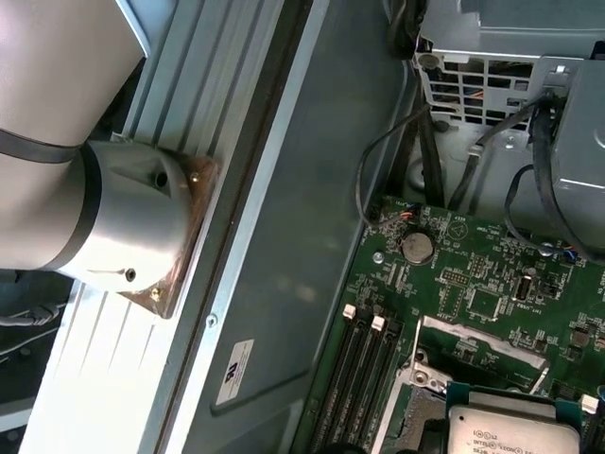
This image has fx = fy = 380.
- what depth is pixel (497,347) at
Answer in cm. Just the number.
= 10.5
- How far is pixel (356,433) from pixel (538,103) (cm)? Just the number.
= 10.4
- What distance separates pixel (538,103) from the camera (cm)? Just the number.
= 9.0
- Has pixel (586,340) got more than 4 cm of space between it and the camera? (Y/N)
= Y
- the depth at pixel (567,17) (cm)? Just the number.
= 8.0
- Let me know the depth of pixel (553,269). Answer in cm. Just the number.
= 10.3
